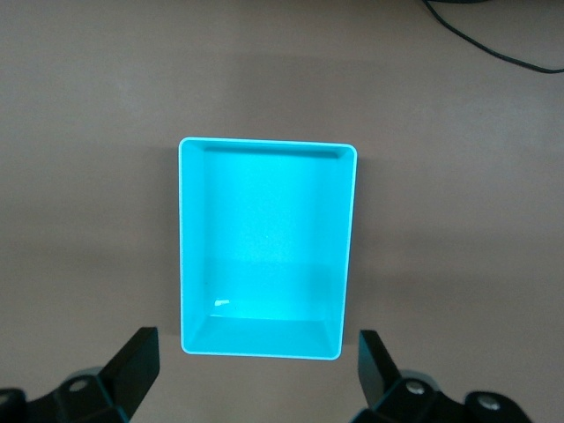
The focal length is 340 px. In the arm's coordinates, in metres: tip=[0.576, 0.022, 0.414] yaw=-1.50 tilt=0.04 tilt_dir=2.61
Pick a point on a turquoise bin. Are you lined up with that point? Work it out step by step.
Turquoise bin: pixel (265, 204)
Going straight down, the gripper lands at: (280, 211)
Error right in the image ≈ -0.025 m
Error up in the image ≈ 0.012 m
Image right, in the arm's axes = (cos(yaw), sin(yaw)) = (cos(-1.50), sin(-1.50)) = (0.071, -0.997)
Image up, in the arm's axes = (-sin(yaw), cos(yaw)) = (0.997, 0.071)
Move = error right × image right + error up × image up = -0.025 × (0.071, -0.997) + 0.012 × (0.997, 0.071) = (0.010, 0.026) m
Target = tip + move = (0.576, 0.022) + (0.010, 0.026) = (0.586, 0.048) m
Length of the move = √(0.010² + 0.026²) = 0.028 m
Lined up (within 0.02 m)? 0.028 ≥ 0.02, so no
